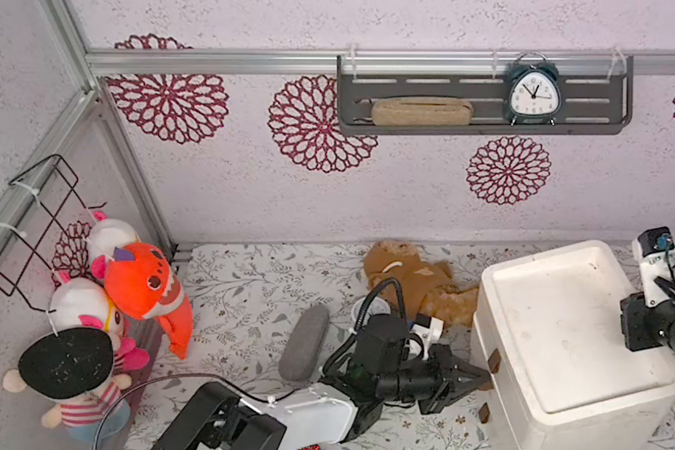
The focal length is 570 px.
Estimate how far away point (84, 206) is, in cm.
89.3
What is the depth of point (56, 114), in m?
0.90
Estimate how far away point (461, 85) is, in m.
0.96
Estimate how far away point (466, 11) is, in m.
0.90
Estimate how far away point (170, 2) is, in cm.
88.8
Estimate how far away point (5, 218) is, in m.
0.76
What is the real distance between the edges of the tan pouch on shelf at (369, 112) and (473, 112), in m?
0.17
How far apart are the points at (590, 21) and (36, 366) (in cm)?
98.0
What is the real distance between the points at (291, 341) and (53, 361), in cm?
38.8
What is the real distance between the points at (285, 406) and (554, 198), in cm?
82.0
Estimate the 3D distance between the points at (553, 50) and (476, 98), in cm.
16.0
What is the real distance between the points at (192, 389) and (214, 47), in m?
0.58
